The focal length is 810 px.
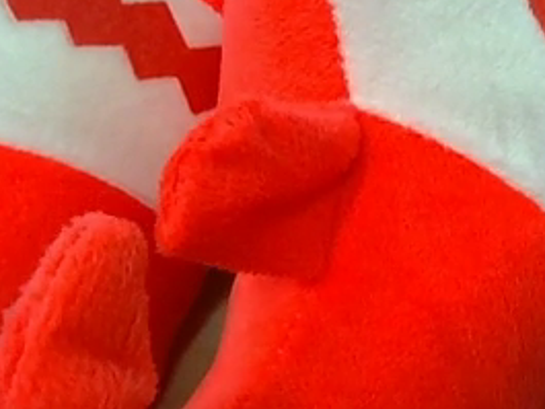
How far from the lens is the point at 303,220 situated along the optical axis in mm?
116

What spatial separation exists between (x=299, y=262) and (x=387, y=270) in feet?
0.042

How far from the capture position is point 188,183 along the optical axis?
0.354 ft

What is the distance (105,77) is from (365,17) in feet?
0.225

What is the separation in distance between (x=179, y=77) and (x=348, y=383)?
96 millimetres

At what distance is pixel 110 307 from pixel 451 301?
0.051 meters

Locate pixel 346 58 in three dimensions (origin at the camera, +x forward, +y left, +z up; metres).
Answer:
(0.127, -0.012, 0.023)

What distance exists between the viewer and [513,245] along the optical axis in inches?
4.64

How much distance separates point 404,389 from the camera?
4.29 inches

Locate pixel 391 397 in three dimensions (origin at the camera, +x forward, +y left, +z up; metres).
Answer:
(0.108, -0.016, -0.026)

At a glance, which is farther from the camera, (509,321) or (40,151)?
(40,151)

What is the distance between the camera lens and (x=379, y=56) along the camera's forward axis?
0.415ft

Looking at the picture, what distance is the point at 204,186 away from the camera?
107 millimetres

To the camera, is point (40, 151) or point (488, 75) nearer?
point (488, 75)

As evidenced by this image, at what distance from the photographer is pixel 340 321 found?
0.113 metres

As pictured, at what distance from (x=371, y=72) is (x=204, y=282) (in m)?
0.079

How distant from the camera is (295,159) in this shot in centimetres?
11.3

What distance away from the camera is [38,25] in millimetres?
176

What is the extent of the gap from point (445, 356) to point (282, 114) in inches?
1.60

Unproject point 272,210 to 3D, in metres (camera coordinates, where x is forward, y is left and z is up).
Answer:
(0.113, 0.000, -0.001)
